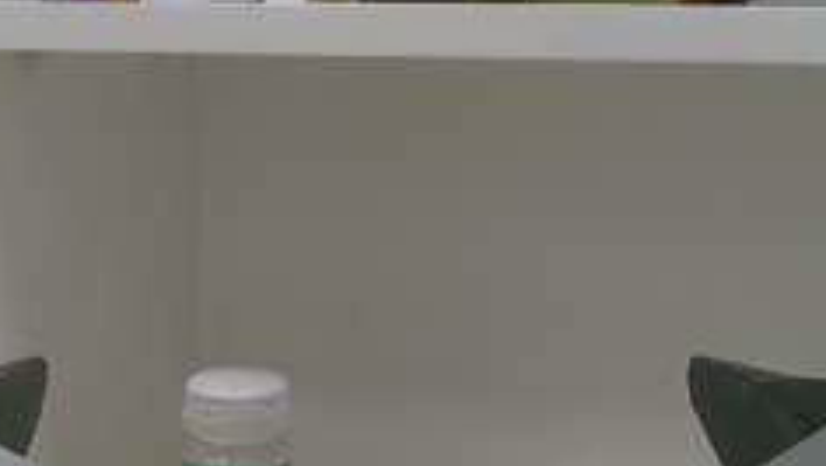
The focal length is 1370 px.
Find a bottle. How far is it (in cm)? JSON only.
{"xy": [236, 408], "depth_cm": 50.0}
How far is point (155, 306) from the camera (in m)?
0.681
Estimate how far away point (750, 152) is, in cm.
65.5
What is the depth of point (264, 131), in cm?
72.1
